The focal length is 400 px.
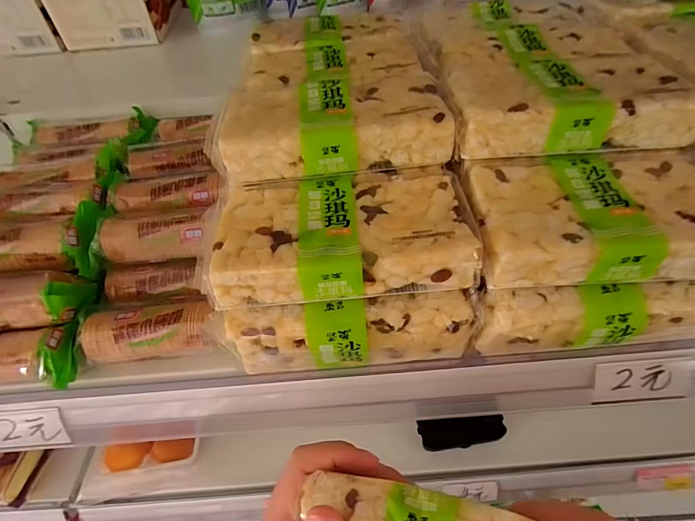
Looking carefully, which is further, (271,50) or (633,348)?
(271,50)

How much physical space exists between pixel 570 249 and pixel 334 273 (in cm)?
12.5

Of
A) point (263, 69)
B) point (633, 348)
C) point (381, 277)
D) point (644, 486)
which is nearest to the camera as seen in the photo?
point (381, 277)

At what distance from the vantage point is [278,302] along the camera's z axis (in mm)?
231

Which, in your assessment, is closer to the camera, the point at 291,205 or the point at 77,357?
the point at 291,205

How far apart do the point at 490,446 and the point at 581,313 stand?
36.6cm

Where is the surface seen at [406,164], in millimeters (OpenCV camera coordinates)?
(39, -64, 265)

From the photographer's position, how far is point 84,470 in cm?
53.7

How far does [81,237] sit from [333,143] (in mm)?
219

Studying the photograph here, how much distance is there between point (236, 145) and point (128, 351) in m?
0.169

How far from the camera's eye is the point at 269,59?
1.156 ft

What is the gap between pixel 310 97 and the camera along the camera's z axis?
10.92 inches

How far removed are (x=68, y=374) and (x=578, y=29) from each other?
48.2cm

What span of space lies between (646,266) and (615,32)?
236 mm

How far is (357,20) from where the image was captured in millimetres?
396

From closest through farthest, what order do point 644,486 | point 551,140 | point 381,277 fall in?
point 381,277 < point 551,140 < point 644,486

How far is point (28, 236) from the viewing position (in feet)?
1.007

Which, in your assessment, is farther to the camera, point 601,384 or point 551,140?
point 601,384

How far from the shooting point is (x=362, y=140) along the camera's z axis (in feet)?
0.813

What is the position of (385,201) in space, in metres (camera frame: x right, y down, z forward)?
(0.024, -0.037, 0.253)

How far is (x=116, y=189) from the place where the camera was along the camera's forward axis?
34.8cm

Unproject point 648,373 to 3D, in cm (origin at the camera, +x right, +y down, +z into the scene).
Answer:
(21.9, 8.2, 29.3)

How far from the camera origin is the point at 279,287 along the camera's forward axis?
0.731ft
